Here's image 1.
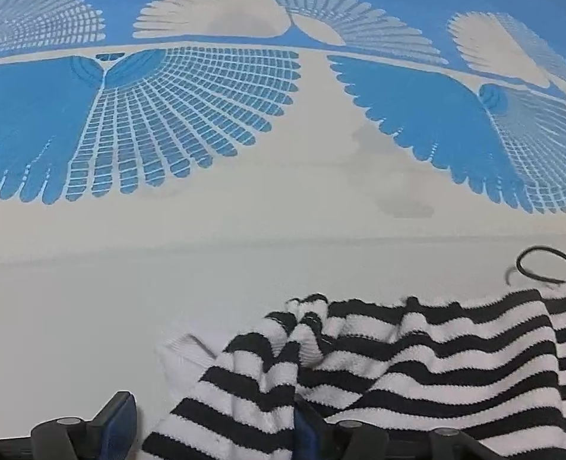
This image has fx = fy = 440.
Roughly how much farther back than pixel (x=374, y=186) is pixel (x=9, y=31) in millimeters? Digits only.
61
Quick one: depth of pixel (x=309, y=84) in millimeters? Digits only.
306
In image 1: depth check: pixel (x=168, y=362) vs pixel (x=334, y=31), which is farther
pixel (x=334, y=31)
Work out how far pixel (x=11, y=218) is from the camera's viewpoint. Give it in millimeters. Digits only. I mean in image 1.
201
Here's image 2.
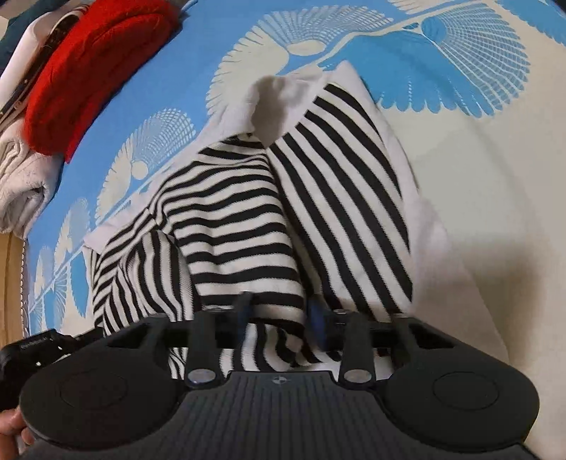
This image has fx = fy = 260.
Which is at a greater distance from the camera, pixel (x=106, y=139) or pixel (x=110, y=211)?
pixel (x=106, y=139)
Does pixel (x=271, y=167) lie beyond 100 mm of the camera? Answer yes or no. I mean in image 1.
Yes
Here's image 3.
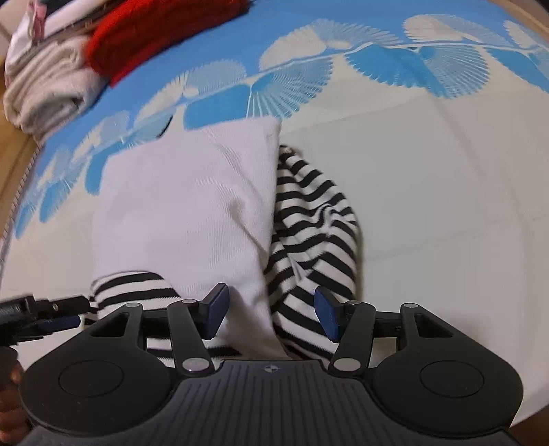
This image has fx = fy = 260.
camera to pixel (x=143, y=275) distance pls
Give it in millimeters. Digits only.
194
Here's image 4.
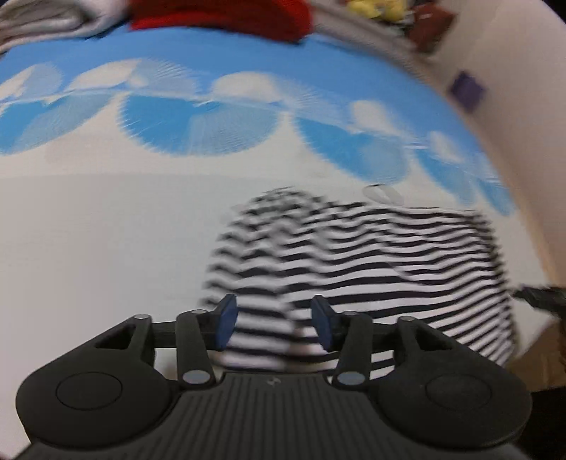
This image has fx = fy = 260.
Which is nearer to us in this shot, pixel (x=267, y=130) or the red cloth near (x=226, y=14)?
pixel (x=267, y=130)
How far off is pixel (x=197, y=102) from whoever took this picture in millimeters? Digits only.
388
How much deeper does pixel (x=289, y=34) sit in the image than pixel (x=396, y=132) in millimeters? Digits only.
92
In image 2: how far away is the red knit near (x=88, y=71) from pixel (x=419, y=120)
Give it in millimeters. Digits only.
734
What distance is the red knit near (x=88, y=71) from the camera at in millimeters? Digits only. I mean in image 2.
435
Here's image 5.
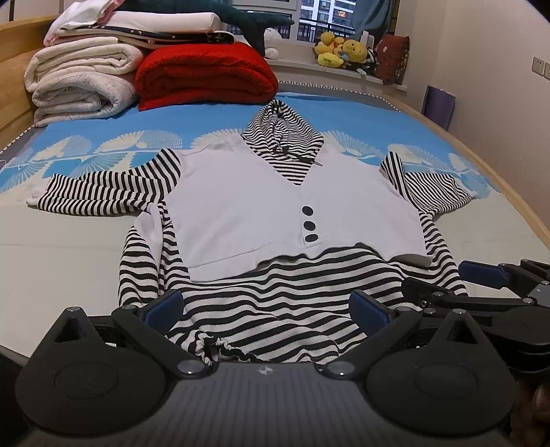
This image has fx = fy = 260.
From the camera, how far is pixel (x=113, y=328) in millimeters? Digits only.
77
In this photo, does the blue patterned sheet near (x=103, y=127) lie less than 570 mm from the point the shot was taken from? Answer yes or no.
No
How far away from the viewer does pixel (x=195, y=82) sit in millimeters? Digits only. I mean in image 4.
421
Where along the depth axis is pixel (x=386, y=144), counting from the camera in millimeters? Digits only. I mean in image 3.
255
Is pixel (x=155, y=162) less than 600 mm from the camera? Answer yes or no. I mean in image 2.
Yes
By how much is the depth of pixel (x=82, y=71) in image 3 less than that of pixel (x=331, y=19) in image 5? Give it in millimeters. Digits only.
1038
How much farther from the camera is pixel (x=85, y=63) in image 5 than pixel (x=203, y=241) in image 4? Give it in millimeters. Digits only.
403
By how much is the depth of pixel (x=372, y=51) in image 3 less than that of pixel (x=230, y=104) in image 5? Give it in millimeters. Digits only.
601
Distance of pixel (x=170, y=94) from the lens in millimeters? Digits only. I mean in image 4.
382
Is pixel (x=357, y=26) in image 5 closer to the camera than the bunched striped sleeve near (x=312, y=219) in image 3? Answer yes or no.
No
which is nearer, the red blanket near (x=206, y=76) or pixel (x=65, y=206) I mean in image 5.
pixel (x=65, y=206)
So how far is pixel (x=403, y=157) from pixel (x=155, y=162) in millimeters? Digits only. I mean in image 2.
328
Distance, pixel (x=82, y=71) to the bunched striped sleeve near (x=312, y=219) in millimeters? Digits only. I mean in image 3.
1055
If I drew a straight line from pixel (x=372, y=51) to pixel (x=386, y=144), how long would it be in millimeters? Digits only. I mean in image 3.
227
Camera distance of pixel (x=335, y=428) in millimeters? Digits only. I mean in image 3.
37
